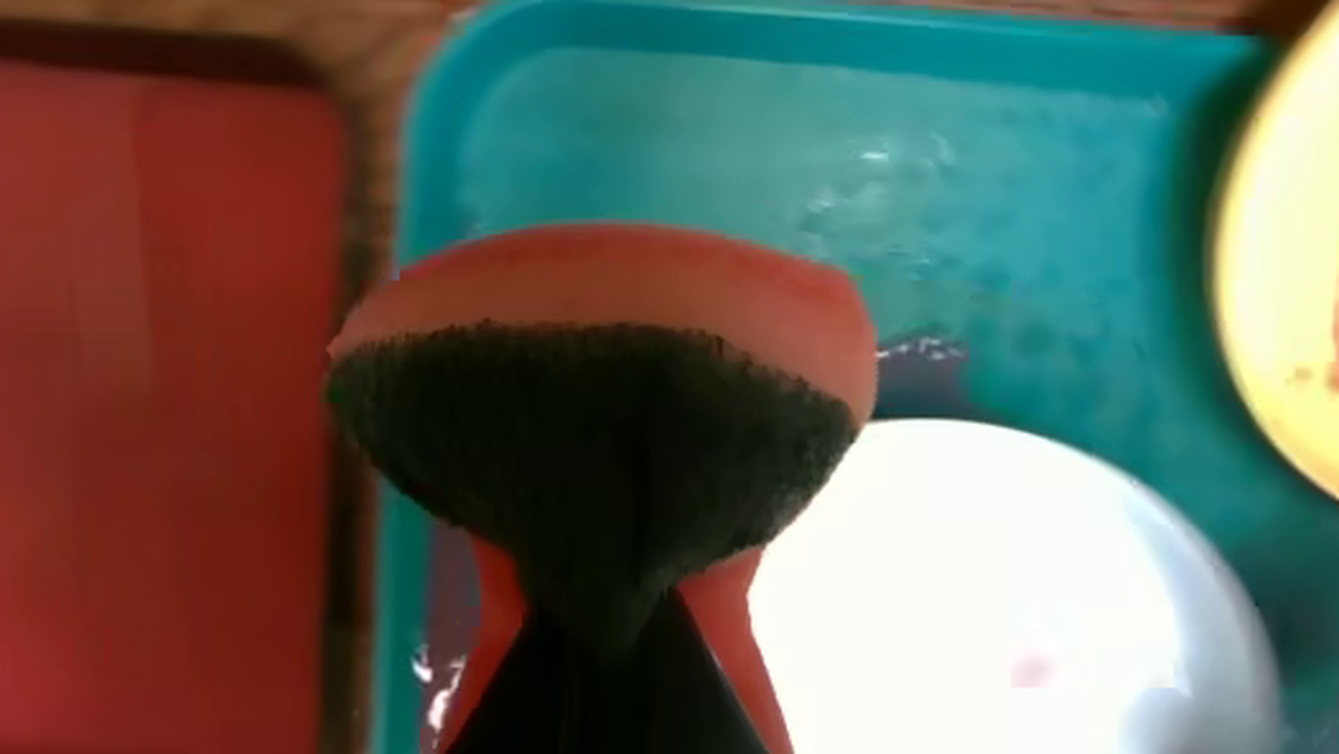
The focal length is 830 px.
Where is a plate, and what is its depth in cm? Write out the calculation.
Location: (1006, 622)
Edges: (752, 604), (1251, 604)
Size in pixels = 1251 - 752 = 499 px
Physical size ≈ 15.7 cm
Distance from the camera = focal length × physical size / size in pixels = 830 × 15.7 / 499 = 26.1 cm
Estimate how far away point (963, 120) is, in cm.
24.8
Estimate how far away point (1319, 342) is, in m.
0.244
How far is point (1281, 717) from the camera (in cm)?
26.7
